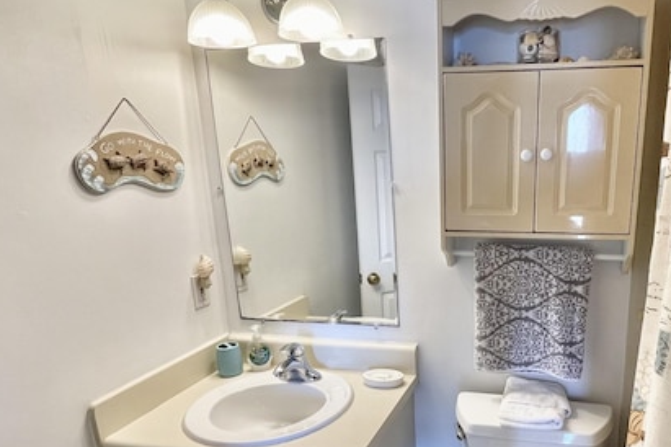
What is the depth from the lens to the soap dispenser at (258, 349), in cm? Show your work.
Edges: (258, 323), (258, 370)
Physical span across the view ≈ 16.7 cm
Span in the image = 370 - 323 = 47 px
Focal length ≈ 490 px
Depth = focal length · physical span / span in the image = 490 · 16.7 / 47 = 174.1 cm
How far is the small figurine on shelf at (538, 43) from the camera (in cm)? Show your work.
Edges: (517, 45), (559, 45)
Physical span across the view ≈ 11.6 cm
Span in the image = 559 - 517 = 42 px
Depth = focal length · physical span / span in the image = 490 · 11.6 / 42 = 135.3 cm
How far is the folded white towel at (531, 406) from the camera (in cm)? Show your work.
Edges: (499, 406), (571, 406)
Physical span across the view ≈ 21.5 cm
Span in the image = 571 - 499 = 72 px
Depth = focal length · physical span / span in the image = 490 · 21.5 / 72 = 146.3 cm
